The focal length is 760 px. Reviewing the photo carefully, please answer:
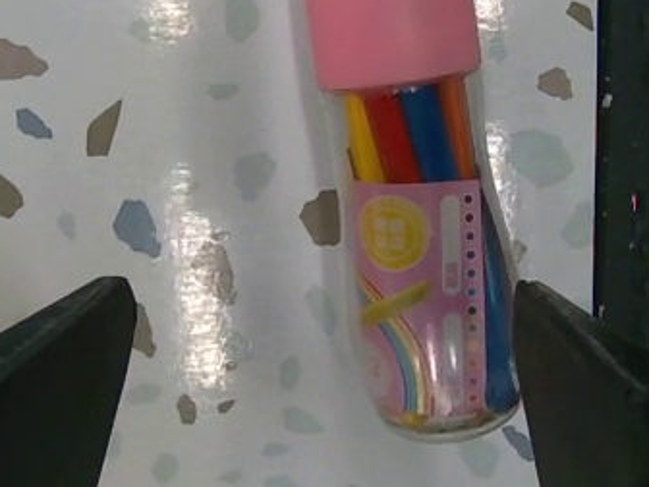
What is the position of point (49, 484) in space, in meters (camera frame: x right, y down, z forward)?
(-0.039, 0.034, 0.112)

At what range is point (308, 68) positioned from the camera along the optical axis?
0.694 ft

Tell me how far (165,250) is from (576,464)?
152mm

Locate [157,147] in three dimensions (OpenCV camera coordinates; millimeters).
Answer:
(-48, -28, 219)

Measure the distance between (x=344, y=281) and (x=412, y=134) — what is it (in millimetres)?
67

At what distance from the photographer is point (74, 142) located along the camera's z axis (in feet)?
0.718

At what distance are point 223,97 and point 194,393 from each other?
0.094 metres

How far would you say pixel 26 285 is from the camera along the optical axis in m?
0.233

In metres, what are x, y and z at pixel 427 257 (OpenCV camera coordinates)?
(0.025, 0.003, 0.184)

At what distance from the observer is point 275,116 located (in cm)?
21.6

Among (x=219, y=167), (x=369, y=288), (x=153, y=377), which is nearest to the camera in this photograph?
(x=369, y=288)

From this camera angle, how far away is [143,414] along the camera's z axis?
24.8 centimetres

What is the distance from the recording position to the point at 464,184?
0.183 metres

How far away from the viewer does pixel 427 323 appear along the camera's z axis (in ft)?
0.619

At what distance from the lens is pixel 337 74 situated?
177 millimetres

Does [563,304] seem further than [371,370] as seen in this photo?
No

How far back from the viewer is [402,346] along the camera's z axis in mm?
193

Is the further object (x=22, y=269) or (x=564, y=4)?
(x=22, y=269)

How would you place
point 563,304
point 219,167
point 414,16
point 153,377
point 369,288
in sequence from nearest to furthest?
point 563,304, point 414,16, point 369,288, point 219,167, point 153,377

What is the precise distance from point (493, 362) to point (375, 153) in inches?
2.38

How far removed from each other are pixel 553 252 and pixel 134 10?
0.142 meters

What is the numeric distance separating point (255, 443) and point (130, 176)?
0.095 m

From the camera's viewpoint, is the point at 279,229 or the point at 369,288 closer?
the point at 369,288
